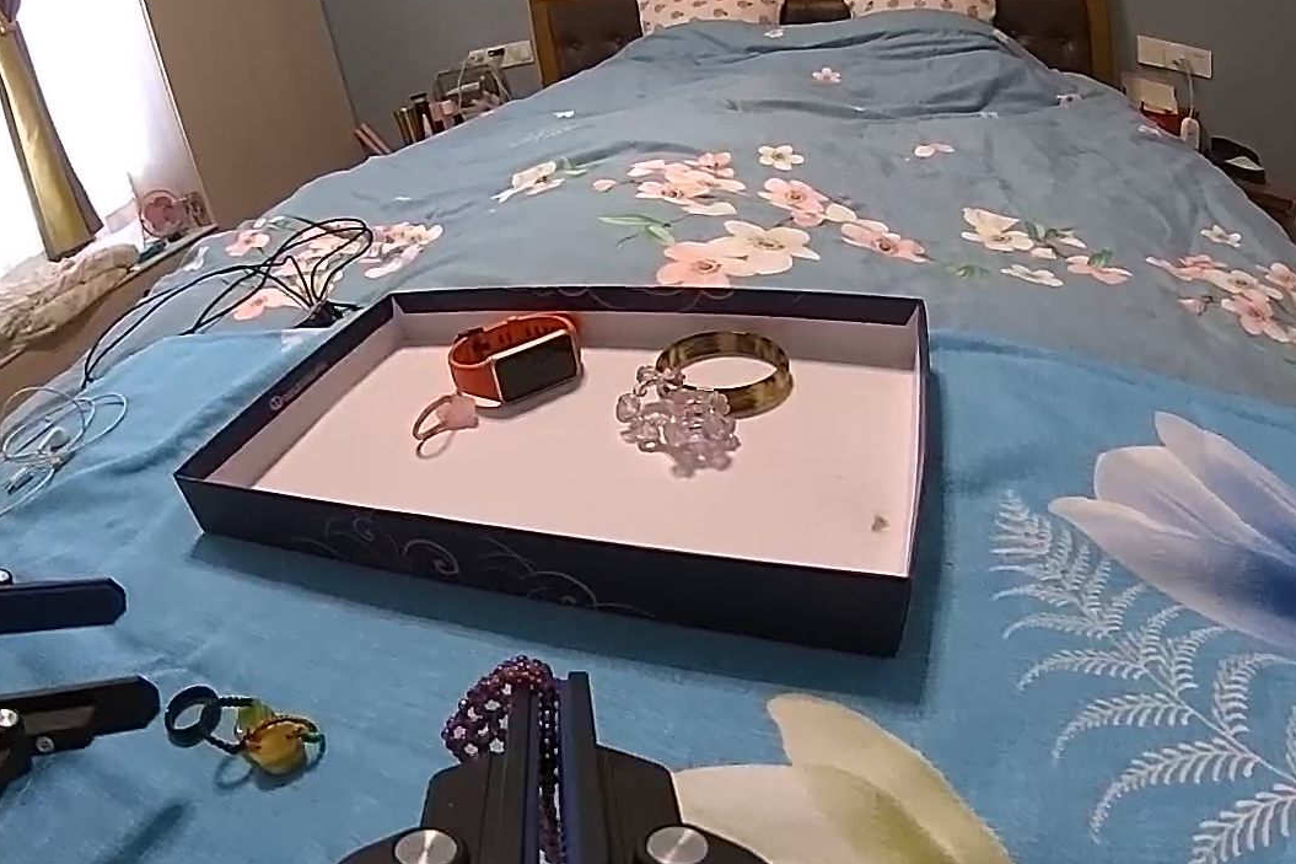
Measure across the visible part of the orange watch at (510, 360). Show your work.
Actual size: about 6.2 cm
Edges: (453, 379), (577, 339)
Size in the image = sqrt((577 - 453)^2 + (379 - 339)^2) = 130 px
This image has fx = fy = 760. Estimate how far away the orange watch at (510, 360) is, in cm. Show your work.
Depth = focal length * actual size / size in the image = 760 * 6.2 / 130 = 36.2 cm
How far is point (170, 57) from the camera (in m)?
1.968
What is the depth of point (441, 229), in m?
1.005
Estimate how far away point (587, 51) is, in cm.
208.2
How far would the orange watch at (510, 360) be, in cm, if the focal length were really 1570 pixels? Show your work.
Depth = focal length * actual size / size in the image = 1570 * 6.2 / 130 = 74.9 cm
